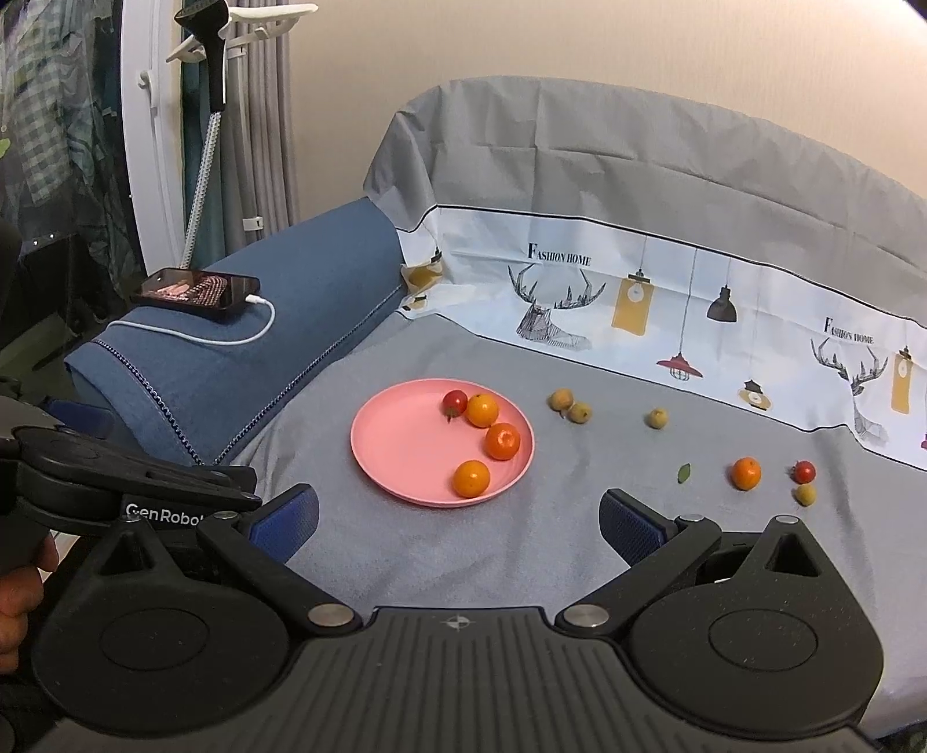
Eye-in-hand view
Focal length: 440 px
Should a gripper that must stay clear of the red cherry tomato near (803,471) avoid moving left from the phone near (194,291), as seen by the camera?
no
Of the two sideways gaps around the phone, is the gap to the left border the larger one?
no
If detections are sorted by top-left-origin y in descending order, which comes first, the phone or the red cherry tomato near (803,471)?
the red cherry tomato
